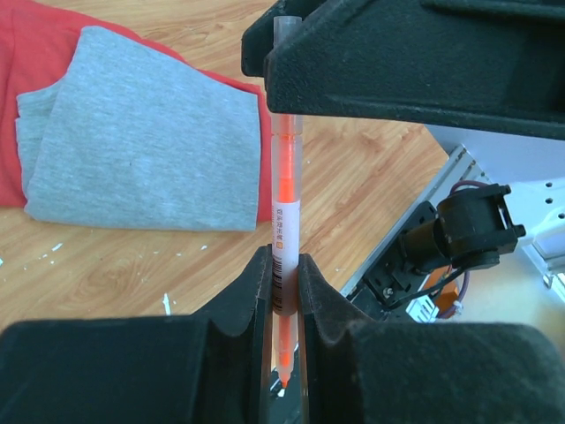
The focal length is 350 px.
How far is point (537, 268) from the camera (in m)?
0.647
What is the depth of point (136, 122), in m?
0.317
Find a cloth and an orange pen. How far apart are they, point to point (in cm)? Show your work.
Cloth: pixel (150, 145), depth ~ 31.7 cm
Orange pen: pixel (285, 154), depth ~ 10.9 cm
Offset in the image plane ~ 13.4 cm
Depth offset = 31.7 - 10.9 = 20.8 cm
Straight-line distance = sqrt(offset in the image plane**2 + depth offset**2) = sqrt(13.4**2 + 20.8**2) = 24.7 cm
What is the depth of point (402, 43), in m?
0.070
